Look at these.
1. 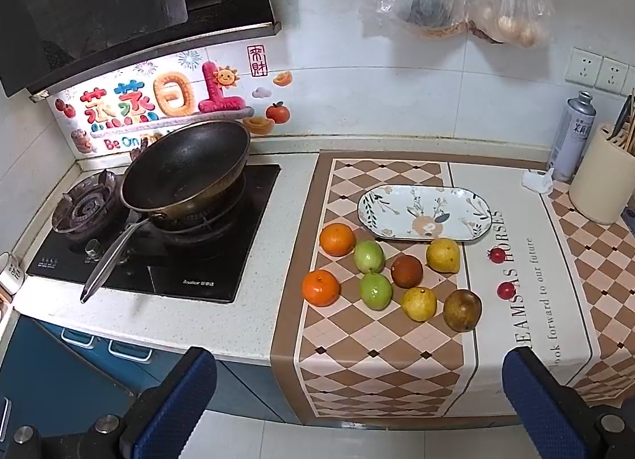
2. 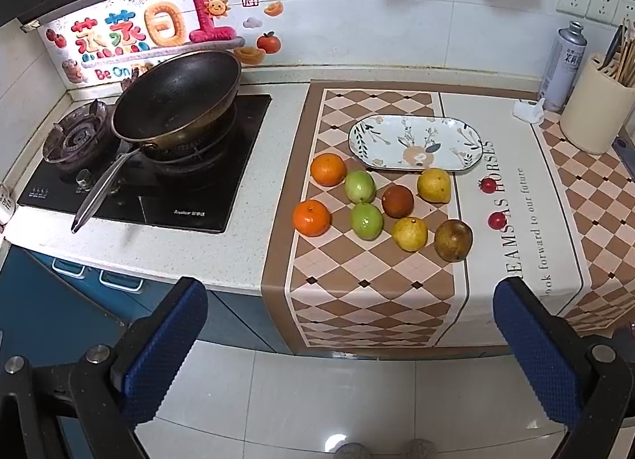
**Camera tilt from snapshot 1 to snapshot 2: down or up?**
down

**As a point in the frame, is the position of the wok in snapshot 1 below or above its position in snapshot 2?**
below

